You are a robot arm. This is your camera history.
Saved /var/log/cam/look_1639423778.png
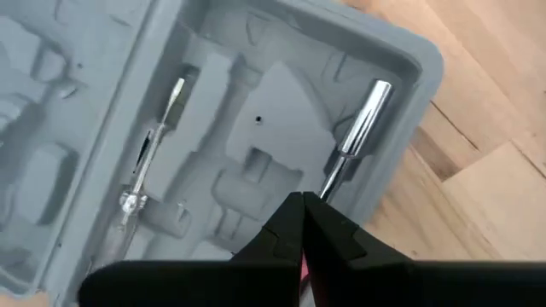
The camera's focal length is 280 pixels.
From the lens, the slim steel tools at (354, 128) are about 116 mm away.
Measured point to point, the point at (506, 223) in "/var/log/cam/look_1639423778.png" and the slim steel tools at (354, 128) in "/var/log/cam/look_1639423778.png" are 81 mm apart.
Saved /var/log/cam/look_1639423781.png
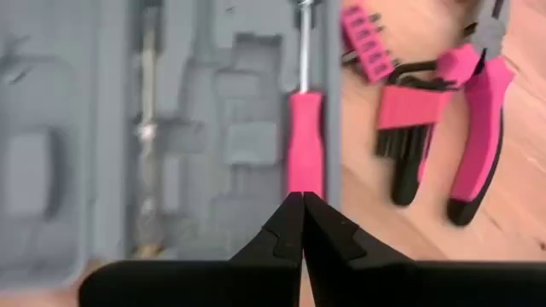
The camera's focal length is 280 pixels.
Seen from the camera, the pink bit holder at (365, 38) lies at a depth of 170 mm.
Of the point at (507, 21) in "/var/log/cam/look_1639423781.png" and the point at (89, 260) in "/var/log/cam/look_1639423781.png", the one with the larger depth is the point at (507, 21) in "/var/log/cam/look_1639423781.png".
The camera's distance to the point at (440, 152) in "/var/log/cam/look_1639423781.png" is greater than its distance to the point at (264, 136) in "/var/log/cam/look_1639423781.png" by 31 mm.
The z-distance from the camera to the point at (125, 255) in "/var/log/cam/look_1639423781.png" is 145 mm.
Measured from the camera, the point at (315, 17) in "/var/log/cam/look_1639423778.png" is 116 mm away.
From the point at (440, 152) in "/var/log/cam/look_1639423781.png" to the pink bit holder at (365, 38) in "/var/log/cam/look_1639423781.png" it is 89 mm.
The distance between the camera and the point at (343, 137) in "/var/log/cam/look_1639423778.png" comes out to 119 mm.
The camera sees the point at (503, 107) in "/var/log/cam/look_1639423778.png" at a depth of 121 mm.
